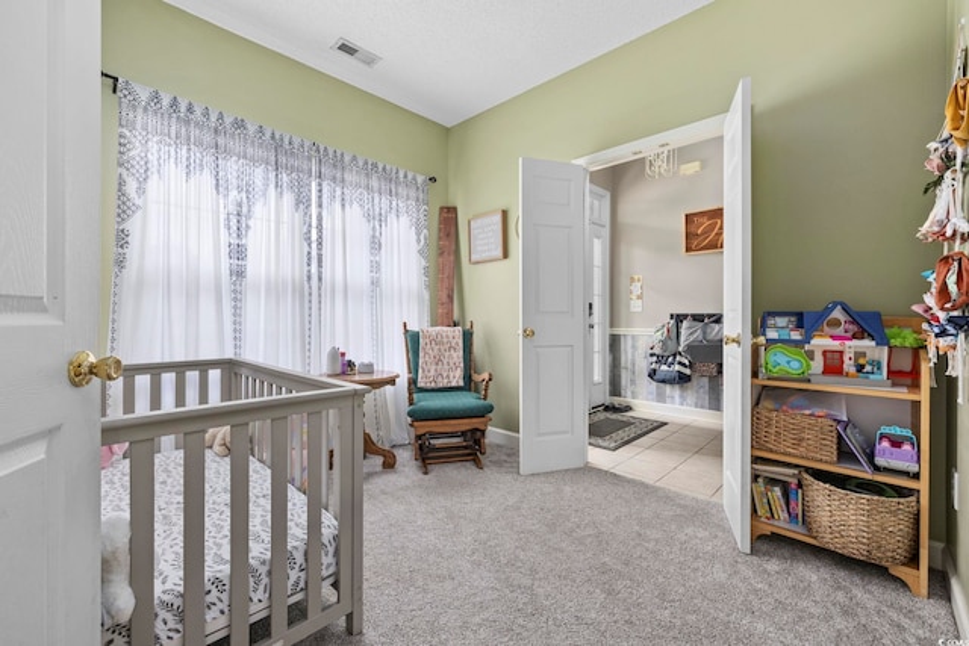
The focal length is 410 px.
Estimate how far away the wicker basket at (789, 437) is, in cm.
185.4
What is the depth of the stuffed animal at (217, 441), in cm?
202.0
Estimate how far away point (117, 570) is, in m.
0.97
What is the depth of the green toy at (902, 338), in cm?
172.9
